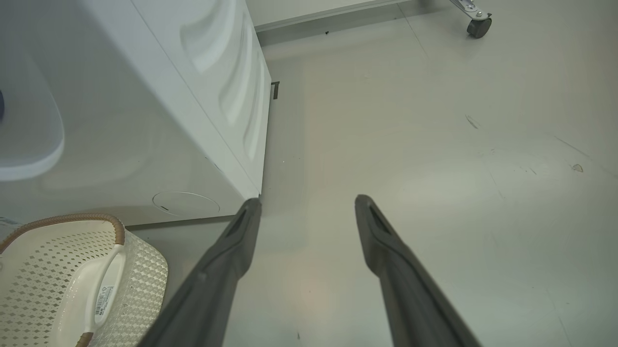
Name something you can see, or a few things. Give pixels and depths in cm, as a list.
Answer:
- washing machine [144, 120]: 24.6 cm

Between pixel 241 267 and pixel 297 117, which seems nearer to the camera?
pixel 241 267

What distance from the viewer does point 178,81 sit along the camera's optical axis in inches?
10.09

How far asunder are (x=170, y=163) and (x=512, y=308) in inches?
19.97

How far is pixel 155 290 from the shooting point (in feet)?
1.293

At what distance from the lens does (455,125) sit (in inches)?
20.07

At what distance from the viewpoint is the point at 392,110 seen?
22.35 inches

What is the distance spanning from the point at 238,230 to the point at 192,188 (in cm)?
31.7

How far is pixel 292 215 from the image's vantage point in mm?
465

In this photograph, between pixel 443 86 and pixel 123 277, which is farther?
pixel 443 86

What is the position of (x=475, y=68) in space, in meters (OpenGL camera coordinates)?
(0.431, 0.269, -0.594)

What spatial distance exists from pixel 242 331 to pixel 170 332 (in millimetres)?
387

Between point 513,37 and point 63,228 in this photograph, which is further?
point 513,37

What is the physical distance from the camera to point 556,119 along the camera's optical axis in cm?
46.8

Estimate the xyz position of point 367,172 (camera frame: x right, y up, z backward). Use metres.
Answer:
(0.125, 0.003, -0.487)

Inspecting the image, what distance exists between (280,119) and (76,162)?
41.6 centimetres

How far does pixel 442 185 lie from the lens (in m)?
0.440

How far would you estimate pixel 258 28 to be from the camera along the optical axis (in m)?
0.766
